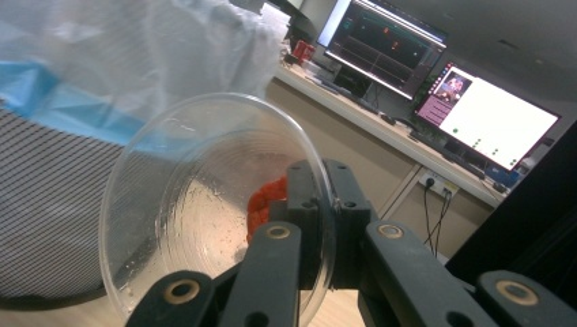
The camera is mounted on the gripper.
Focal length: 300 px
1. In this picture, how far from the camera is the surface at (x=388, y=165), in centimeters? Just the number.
146.0
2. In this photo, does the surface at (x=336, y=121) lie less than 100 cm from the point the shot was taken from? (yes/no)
no
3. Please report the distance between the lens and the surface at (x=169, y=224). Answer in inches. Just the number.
6.3
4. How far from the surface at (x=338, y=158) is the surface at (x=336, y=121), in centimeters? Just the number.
19.2
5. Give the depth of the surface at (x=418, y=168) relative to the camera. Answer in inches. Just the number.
55.6
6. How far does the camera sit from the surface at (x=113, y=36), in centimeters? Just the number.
13.3
